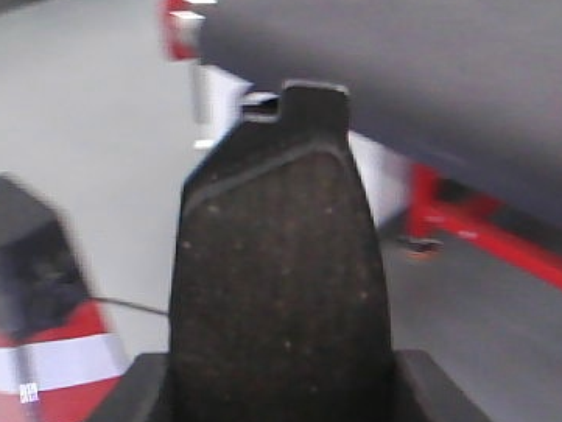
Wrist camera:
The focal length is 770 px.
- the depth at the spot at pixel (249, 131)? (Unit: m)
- 0.117m
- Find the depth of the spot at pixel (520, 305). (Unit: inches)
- 65.5in
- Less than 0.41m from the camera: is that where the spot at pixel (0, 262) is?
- no
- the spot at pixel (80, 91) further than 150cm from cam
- yes
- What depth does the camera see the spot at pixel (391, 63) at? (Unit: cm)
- 79.5cm
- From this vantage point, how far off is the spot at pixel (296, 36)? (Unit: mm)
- 870mm
